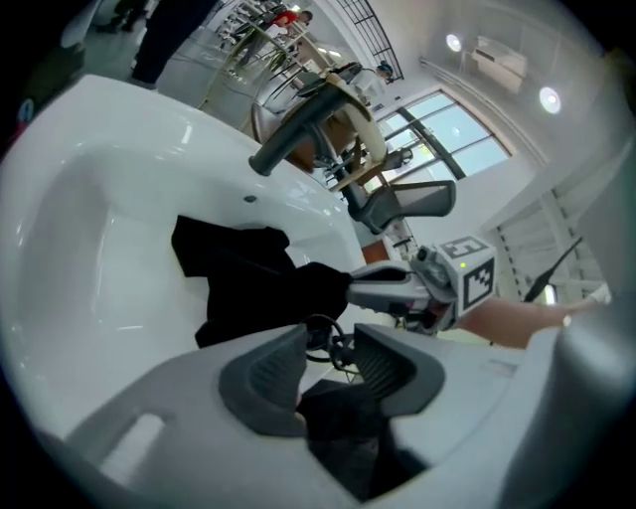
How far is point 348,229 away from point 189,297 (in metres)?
0.45

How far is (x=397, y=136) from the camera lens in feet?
12.82

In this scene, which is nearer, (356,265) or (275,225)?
(275,225)

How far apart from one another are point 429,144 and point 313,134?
216.68 inches

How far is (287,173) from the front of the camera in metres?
0.30

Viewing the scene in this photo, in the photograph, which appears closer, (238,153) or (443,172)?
(238,153)

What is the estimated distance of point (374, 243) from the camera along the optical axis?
4.047 ft

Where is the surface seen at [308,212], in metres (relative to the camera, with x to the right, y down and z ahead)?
(-0.036, -0.095, 0.333)

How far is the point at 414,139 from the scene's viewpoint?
3.63 m

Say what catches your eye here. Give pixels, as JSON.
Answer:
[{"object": "bag", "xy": [249, 283]}]

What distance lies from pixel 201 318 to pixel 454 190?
110.5 cm

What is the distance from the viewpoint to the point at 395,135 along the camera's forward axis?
3.93m

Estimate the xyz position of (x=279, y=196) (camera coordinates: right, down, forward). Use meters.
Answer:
(-0.083, -0.108, 0.266)

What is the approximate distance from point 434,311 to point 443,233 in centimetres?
395.0

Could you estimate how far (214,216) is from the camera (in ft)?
0.73

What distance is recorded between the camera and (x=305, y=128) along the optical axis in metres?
0.18

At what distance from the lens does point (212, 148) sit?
0.16 m
